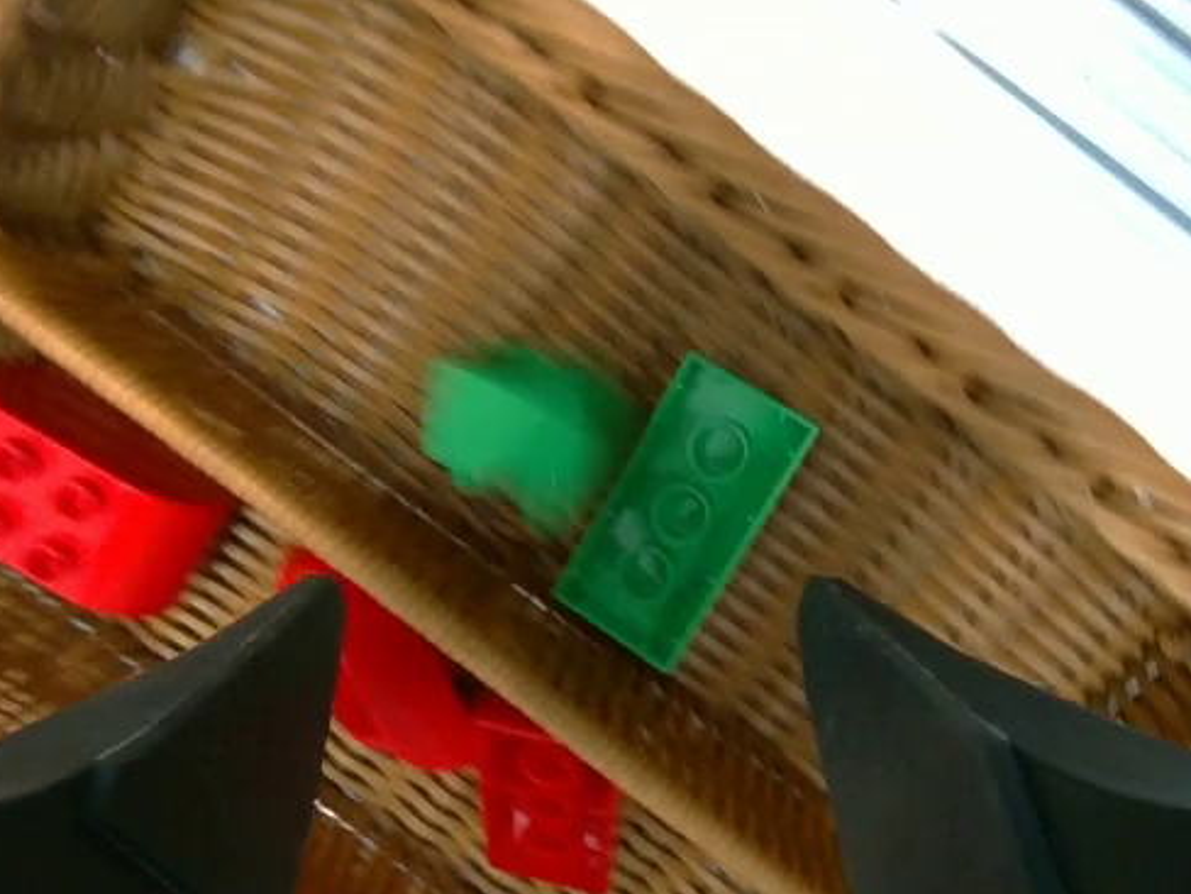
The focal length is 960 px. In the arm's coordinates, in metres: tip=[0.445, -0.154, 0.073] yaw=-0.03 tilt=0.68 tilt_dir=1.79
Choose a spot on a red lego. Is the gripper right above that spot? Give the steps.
Red lego: pixel (45, 477)
Going straight down, the gripper lands at: (627, 500)
Gap right in the image ≈ -0.119 m
Gap up in the image ≈ 0.007 m
Image right, in the arm's axes = (cos(yaw), sin(yaw)) = (cos(-0.03), sin(-0.03)) = (1.000, -0.030)
Image up, in the arm's axes = (-sin(yaw), cos(yaw)) = (0.030, 1.000)
Move = gap right · image right + gap up · image up = -0.119 · (1.000, -0.030) + 0.007 · (0.030, 1.000) = (-0.119, 0.011) m
Goal = tip + move = (0.445, -0.154) + (-0.119, 0.011) = (0.326, -0.143) m
Distance to move = √((-0.119)² + 0.011²) = 0.120 m
Lined up (within 0.02 m)? 0.120 ≥ 0.02, so no
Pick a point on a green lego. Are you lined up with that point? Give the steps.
Green lego: pixel (718, 457)
Going straight down, the gripper lands at: (627, 500)
Gap right in the image ≈ 0.020 m
Gap up in the image ≈ 0.010 m
Image right, in the arm's axes = (cos(yaw), sin(yaw)) = (cos(-0.03), sin(-0.03)) = (1.000, -0.030)
Image up, in the arm's axes = (-sin(yaw), cos(yaw)) = (0.030, 1.000)
Move = gap right · image right + gap up · image up = 0.020 · (1.000, -0.030) + 0.010 · (0.030, 1.000) = (0.020, 0.009) m
Goal = tip + move = (0.445, -0.154) + (0.020, 0.009) = (0.465, -0.145) m
Distance to move = √(0.020² + 0.009²) = 0.022 m
Lined up (within 0.02 m)? 0.022 ≥ 0.02, so no
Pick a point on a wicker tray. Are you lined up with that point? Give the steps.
Wicker tray: pixel (245, 142)
Going straight down, the gripper lands at: (627, 500)
Gap right in the image ≈ -0.088 m
Gap up in the image ≈ 0.078 m
Image right, in the arm's axes = (cos(yaw), sin(yaw)) = (cos(-0.03), sin(-0.03)) = (1.000, -0.030)
Image up, in the arm's axes = (-sin(yaw), cos(yaw)) = (0.030, 1.000)
Move = gap right · image right + gap up · image up = -0.088 · (1.000, -0.030) + 0.078 · (0.030, 1.000) = (-0.086, 0.081) m
Goal = tip + move = (0.445, -0.154) + (-0.086, 0.081) = (0.359, -0.073) m
Distance to move = √((-0.086)² + 0.081²) = 0.118 m
Lined up (within 0.02 m)? 0.118 ≥ 0.02, so no
